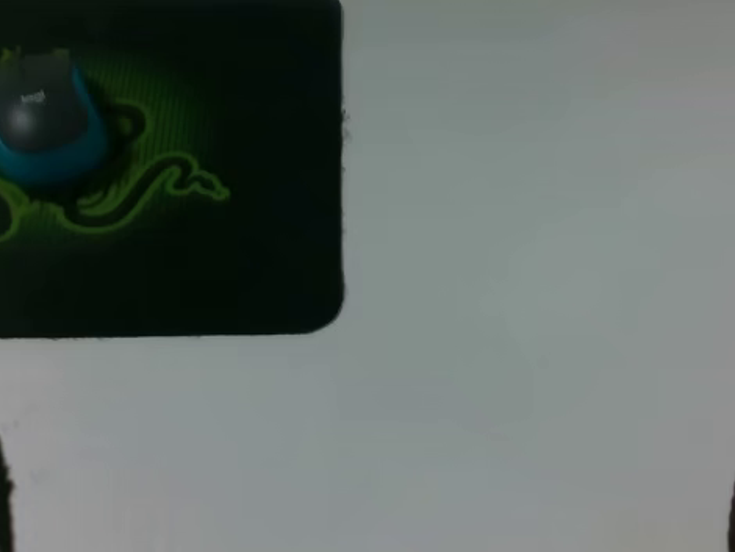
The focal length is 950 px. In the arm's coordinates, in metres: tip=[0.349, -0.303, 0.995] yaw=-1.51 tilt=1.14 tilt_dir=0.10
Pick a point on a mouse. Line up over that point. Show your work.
Mouse: pixel (38, 121)
Spot straight below the gripper: below the image
Gap right in the image ~ -0.149 m
Gap up in the image ~ 0.293 m
Image right, in the arm's axes = (cos(yaw), sin(yaw)) = (cos(-1.51), sin(-1.51)) = (0.061, -0.998)
Image up, in the arm's axes = (-sin(yaw), cos(yaw)) = (0.998, 0.061)
Move = gap right * image right + gap up * image up = -0.149 * (0.061, -0.998) + 0.293 * (0.998, 0.061) = (0.283, 0.167) m
Target = tip + move = (0.349, -0.303) + (0.283, 0.167) = (0.632, -0.136) m
Distance to move = sqrt(0.283**2 + 0.167**2) = 0.329 m
Already lined up (within 0.02 m)? 0.329 >= 0.02, so no
